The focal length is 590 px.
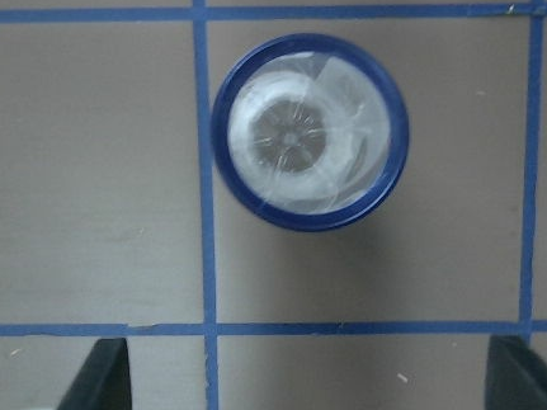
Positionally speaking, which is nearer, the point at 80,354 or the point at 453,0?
the point at 453,0

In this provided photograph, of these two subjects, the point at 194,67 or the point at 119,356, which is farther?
the point at 194,67

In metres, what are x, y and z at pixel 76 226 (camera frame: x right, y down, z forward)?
(-0.148, 0.016, 0.445)

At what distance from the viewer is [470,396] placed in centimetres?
46.4

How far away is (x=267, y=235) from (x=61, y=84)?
188 mm

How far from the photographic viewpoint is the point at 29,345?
457 millimetres

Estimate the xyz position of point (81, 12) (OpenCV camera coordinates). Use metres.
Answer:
(-0.139, -0.139, 0.426)

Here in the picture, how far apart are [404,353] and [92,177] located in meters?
0.27

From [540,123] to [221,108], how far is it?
245 millimetres

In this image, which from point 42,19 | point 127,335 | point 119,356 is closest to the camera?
point 119,356

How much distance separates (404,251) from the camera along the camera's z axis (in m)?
0.45

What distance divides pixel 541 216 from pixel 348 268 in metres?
0.15

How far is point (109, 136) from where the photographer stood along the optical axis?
0.44 meters

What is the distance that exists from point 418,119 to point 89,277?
0.27 metres

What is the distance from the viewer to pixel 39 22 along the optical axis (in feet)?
1.40

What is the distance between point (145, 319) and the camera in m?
0.45

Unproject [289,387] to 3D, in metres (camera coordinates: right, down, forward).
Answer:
(0.013, 0.142, 0.462)

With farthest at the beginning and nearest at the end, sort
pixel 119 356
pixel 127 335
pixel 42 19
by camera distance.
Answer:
1. pixel 127 335
2. pixel 42 19
3. pixel 119 356

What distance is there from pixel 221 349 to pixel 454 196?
212mm

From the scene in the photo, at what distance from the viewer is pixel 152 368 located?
1.507 feet

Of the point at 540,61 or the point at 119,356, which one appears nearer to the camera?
the point at 119,356

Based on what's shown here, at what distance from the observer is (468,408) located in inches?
18.31

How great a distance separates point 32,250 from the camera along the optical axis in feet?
1.47
